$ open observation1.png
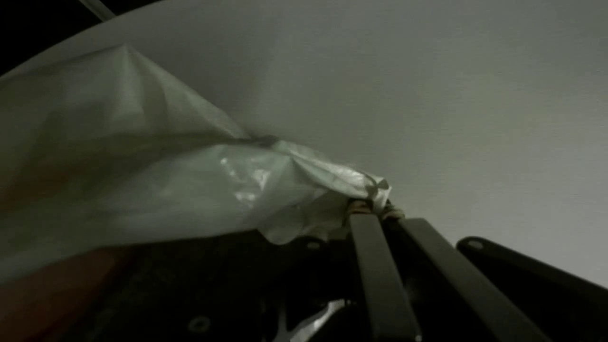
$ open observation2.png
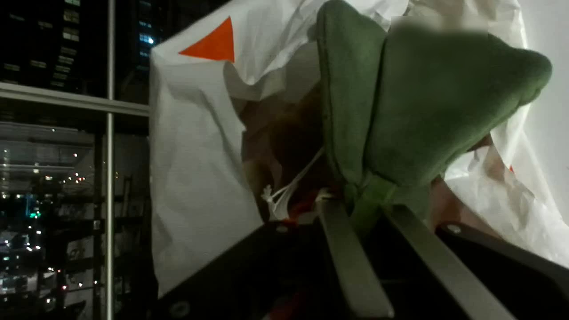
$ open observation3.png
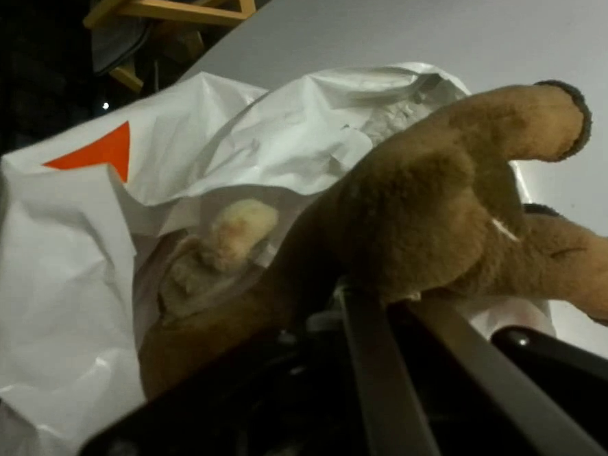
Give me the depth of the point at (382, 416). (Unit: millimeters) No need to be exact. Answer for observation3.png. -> 85
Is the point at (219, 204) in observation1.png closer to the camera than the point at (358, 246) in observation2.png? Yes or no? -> No
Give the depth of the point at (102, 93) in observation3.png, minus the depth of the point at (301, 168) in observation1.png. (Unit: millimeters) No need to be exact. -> 1925
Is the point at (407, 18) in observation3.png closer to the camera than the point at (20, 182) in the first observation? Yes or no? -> No
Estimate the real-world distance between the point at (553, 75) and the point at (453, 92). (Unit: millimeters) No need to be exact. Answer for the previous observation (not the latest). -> 100
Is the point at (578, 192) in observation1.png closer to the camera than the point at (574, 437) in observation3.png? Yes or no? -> No
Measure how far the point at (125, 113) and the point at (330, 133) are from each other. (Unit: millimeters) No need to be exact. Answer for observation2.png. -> 1552
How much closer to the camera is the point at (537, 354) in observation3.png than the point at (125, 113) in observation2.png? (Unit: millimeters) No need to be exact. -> 1360
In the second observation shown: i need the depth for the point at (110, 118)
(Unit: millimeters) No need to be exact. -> 1495
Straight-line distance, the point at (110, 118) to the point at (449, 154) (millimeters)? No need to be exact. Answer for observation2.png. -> 1632
